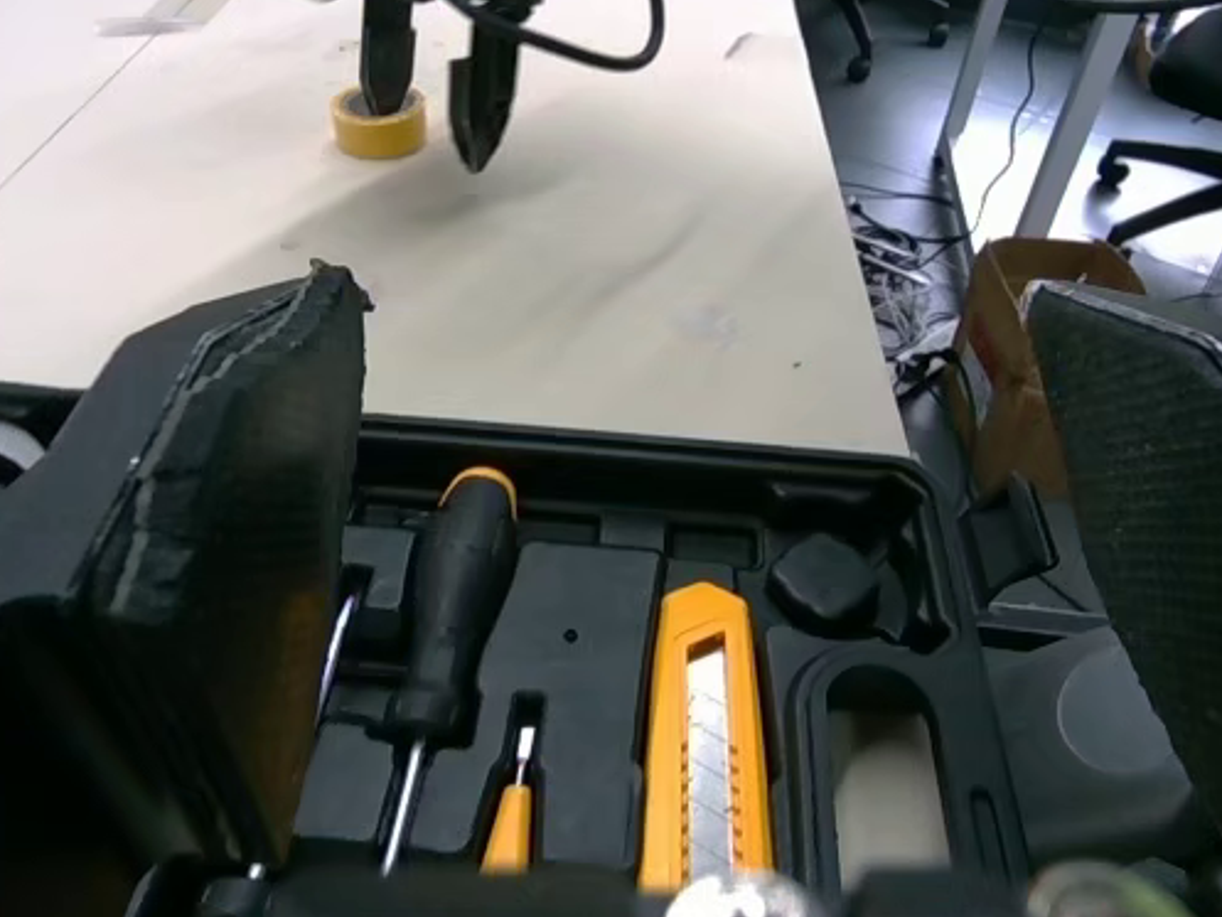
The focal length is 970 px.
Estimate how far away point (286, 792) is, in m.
0.073
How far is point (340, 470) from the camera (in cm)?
8.7
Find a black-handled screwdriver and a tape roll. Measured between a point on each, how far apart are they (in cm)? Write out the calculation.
Black-handled screwdriver: pixel (463, 576), depth: about 25.9 cm
Tape roll: pixel (374, 138), depth: about 48.2 cm
Difference in the image plane: about 19.3 cm
Depth difference = 48.2 - 25.9 = 22.3 cm
Total distance = sqrt(difference in the image plane^2 + depth difference^2) = sqrt(19.3^2 + 22.3^2) = 29.5 cm
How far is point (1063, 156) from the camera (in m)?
1.318
